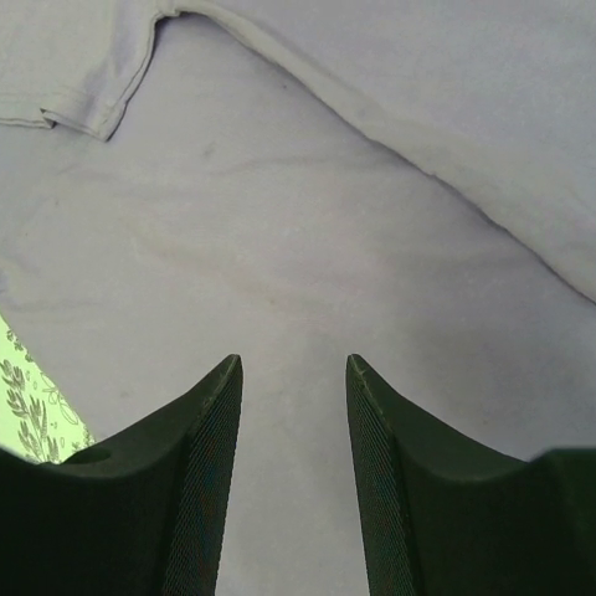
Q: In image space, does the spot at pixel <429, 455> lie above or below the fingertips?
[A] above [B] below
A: [B]
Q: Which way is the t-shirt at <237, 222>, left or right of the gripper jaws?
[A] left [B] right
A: [A]
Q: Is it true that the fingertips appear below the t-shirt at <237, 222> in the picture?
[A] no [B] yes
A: [B]
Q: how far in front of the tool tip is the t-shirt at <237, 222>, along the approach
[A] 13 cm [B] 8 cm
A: [A]
